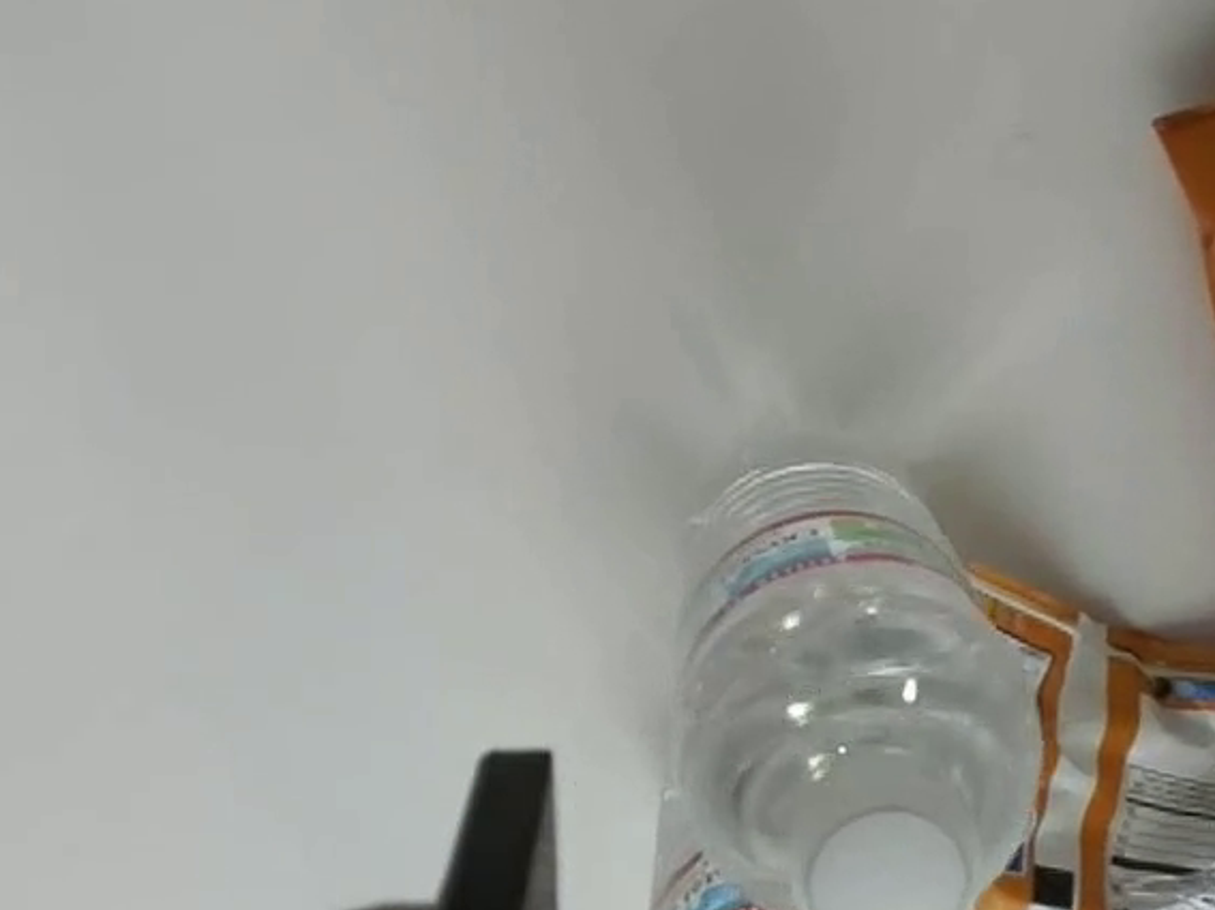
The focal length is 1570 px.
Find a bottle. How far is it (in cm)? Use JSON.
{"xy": [856, 756], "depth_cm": 23.5}
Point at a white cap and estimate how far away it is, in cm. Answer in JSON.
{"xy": [883, 891], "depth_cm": 23.0}
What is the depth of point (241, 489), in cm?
41.0
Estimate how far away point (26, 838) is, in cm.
44.0
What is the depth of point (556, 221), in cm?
38.9
